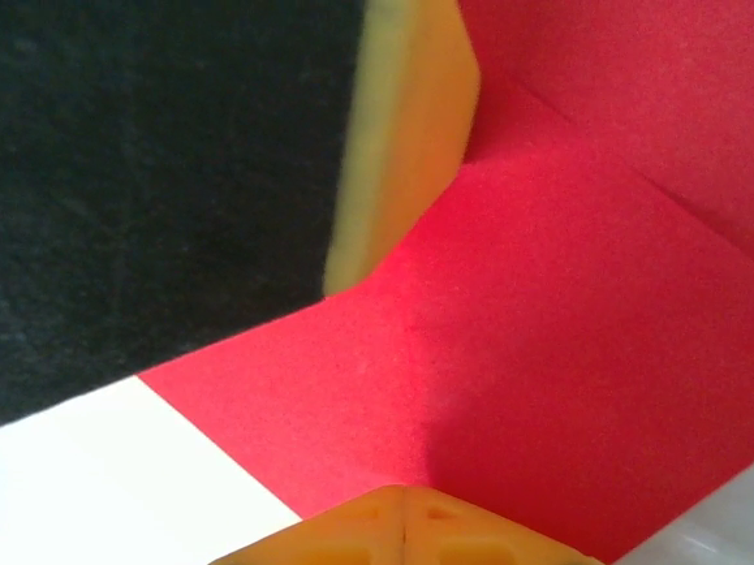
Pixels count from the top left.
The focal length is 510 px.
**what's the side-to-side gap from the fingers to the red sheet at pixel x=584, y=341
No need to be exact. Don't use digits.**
Right by one inch.

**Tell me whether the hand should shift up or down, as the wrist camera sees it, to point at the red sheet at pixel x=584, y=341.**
Up.

